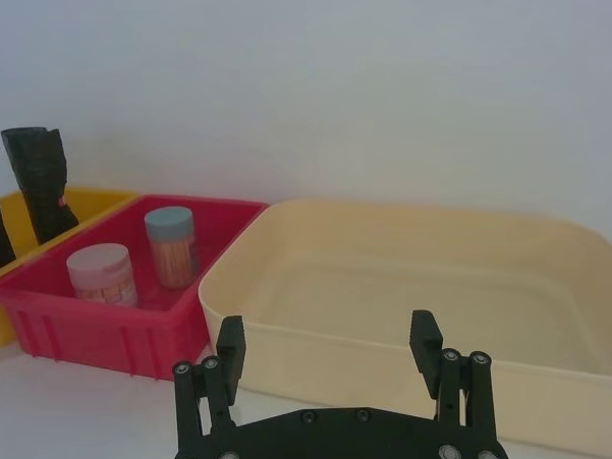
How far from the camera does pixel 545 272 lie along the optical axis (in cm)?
43.1

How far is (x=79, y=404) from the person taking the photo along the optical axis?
1.055ft

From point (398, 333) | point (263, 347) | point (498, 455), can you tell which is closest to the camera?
point (498, 455)

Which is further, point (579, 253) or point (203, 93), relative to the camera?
point (203, 93)

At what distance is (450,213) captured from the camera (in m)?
0.46

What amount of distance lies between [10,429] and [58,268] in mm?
154

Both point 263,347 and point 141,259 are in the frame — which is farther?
point 141,259

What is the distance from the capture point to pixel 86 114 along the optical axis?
0.57m

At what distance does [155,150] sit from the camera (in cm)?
56.5

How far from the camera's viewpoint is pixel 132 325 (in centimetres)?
31.6

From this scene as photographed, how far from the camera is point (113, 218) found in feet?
1.58

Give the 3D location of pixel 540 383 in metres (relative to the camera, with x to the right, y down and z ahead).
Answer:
(0.146, 0.096, 0.244)

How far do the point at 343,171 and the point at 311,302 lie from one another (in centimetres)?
17.2

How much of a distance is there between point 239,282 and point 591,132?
0.39 metres

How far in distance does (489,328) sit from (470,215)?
0.438ft

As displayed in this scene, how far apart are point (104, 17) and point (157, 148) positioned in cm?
16.8

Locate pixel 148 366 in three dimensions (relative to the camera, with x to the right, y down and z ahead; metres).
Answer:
(-0.137, 0.119, 0.345)

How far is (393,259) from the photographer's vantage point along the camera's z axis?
1.595ft

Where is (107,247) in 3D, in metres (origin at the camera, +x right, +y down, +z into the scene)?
(-0.196, 0.018, 0.396)

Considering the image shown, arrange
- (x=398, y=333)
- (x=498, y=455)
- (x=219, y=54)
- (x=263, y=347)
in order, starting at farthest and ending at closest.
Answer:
(x=219, y=54)
(x=398, y=333)
(x=263, y=347)
(x=498, y=455)

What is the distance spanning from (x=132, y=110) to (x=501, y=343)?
1.736ft

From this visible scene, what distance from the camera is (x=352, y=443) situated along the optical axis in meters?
0.10

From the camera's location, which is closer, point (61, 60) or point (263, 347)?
point (263, 347)
